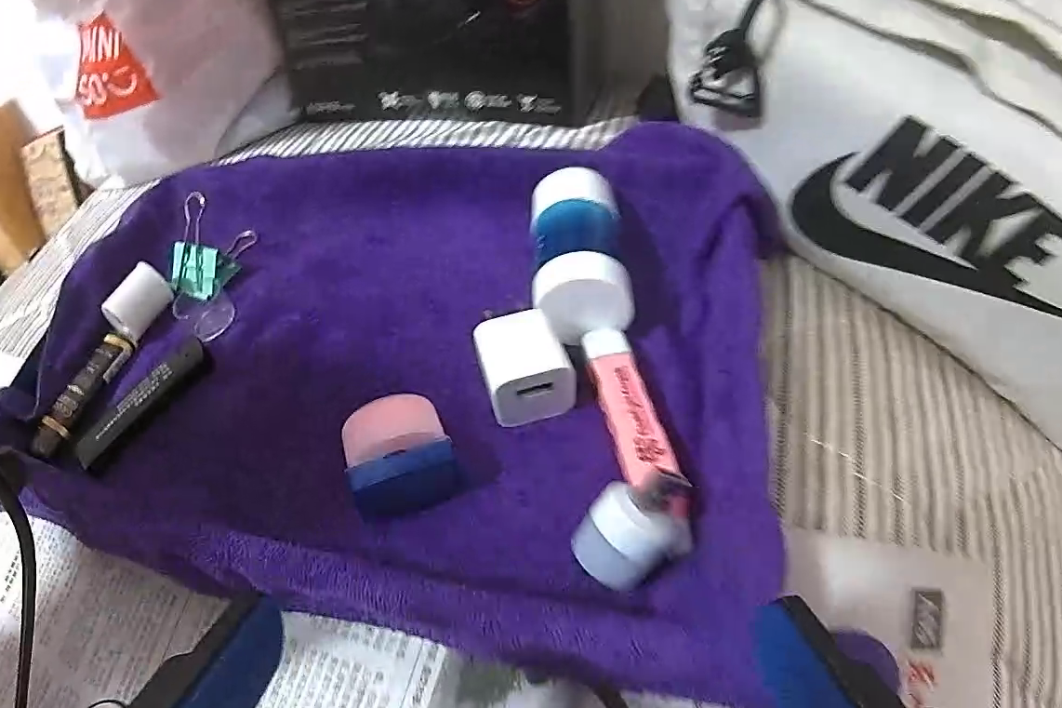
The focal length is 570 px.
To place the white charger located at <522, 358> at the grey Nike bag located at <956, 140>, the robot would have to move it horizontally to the right in the image.
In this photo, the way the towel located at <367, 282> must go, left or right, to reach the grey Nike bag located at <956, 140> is right.
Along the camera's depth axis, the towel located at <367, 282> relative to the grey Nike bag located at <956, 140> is farther.
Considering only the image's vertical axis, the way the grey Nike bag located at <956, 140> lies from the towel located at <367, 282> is up.
